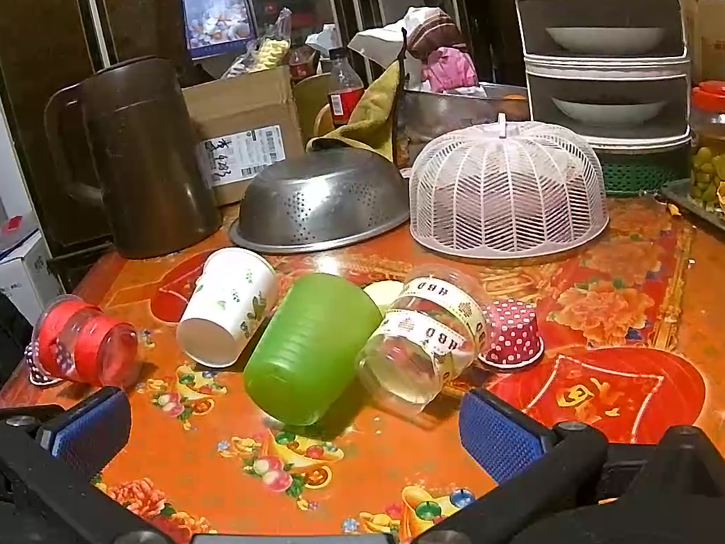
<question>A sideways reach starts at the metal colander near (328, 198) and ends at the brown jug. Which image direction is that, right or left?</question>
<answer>left</answer>
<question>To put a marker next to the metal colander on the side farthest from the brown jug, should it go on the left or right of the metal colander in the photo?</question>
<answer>right</answer>
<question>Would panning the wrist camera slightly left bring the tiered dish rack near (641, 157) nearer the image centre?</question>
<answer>no</answer>
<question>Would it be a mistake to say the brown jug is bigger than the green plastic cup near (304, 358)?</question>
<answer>no</answer>
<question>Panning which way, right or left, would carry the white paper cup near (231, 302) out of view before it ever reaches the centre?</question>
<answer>right</answer>
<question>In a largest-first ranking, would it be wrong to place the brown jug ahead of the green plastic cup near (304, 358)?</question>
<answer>no</answer>
